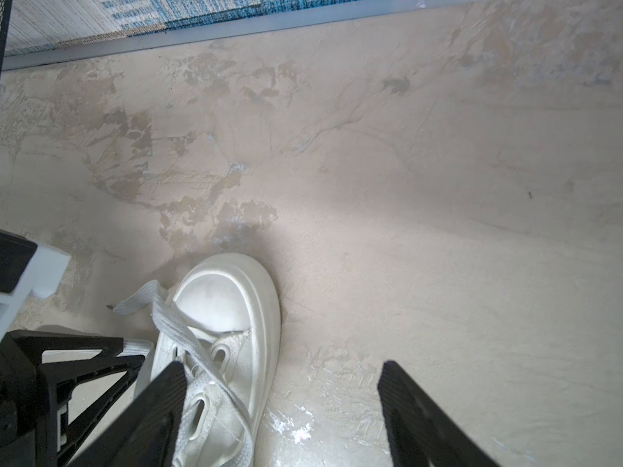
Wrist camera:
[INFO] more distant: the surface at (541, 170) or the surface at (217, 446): the surface at (541, 170)
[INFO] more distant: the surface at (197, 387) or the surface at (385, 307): the surface at (385, 307)
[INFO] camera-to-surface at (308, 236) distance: 23 cm
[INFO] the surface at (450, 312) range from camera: 21 cm
